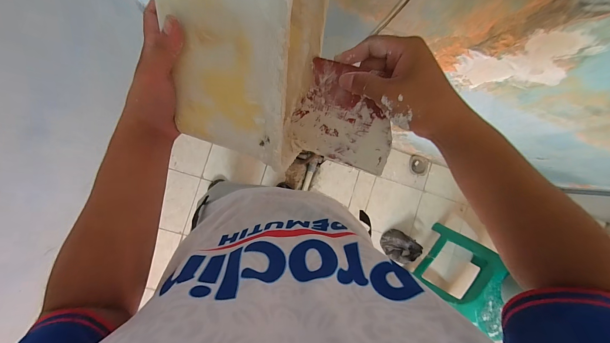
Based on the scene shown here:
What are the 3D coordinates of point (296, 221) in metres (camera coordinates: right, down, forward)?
(-0.010, 0.061, 0.333)

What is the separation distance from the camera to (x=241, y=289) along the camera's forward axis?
0.767 feet

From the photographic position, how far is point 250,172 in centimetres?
138.2

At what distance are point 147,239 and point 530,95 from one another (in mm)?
832

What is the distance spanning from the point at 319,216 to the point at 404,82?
184 mm

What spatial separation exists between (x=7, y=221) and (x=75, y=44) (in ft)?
1.319

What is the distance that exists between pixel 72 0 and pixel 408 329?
0.797m

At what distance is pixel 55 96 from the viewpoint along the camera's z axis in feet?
1.872

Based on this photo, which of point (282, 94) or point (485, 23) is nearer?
point (282, 94)

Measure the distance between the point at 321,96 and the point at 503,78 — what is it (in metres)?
0.535

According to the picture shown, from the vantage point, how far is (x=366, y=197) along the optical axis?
4.990 ft

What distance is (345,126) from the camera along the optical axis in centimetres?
31.0

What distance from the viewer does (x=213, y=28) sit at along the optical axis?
0.238 meters

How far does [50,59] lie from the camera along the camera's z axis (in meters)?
0.536

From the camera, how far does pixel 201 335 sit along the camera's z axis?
7.08 inches

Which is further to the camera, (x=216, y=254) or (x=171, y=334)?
(x=216, y=254)

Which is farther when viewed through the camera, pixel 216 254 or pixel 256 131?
pixel 216 254

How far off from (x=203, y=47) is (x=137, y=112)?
0.095 m

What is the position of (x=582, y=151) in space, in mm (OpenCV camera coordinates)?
(932, -66, 905)

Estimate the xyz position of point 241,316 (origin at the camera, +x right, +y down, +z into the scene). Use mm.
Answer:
(-48, 108, 202)

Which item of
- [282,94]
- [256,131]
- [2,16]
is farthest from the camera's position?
[2,16]

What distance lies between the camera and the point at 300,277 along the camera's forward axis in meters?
0.260

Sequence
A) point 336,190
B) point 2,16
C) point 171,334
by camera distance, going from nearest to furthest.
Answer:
point 171,334
point 2,16
point 336,190
